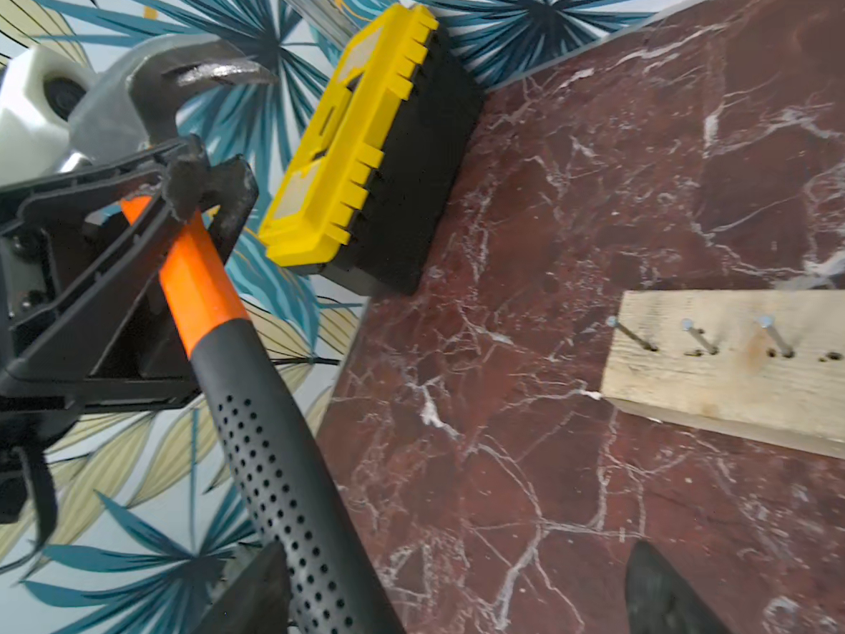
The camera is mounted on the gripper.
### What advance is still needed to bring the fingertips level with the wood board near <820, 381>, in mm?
152mm

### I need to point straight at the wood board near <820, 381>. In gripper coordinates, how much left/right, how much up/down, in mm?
Right by 197mm, then down by 69mm

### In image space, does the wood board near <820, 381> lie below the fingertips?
No

